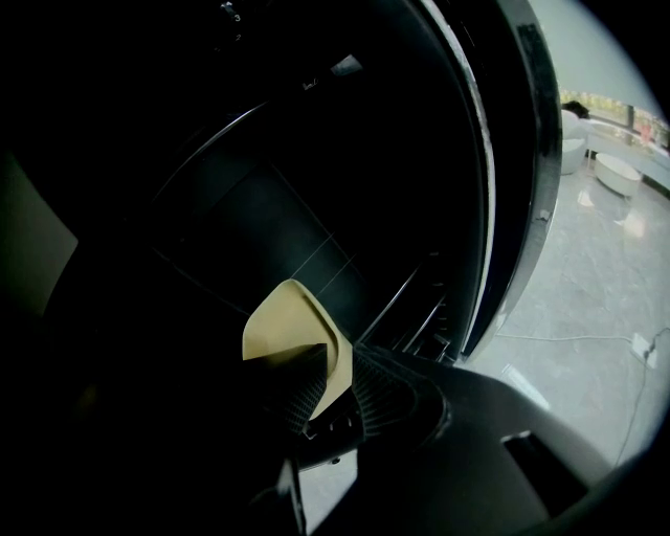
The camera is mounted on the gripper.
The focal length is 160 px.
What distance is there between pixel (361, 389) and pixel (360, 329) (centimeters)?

~8.5 cm

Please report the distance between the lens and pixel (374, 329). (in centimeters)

~16.8 cm

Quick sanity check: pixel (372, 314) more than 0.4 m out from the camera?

no

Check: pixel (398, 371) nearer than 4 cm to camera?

no

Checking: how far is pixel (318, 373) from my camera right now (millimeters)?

~94 mm

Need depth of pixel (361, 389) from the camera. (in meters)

~0.084 m

